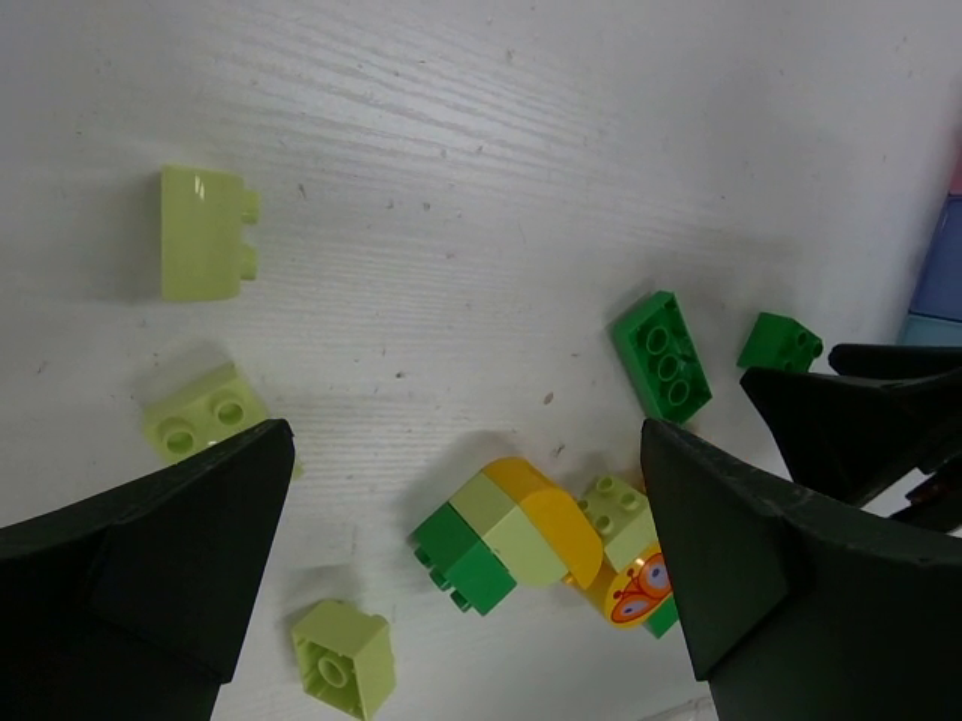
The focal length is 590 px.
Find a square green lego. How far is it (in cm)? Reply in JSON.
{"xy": [617, 506], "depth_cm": 26.9}
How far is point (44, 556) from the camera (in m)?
0.07
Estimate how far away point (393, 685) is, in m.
0.23
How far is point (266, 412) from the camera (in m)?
0.20
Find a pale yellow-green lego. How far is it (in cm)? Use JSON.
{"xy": [505, 529], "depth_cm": 22.6}
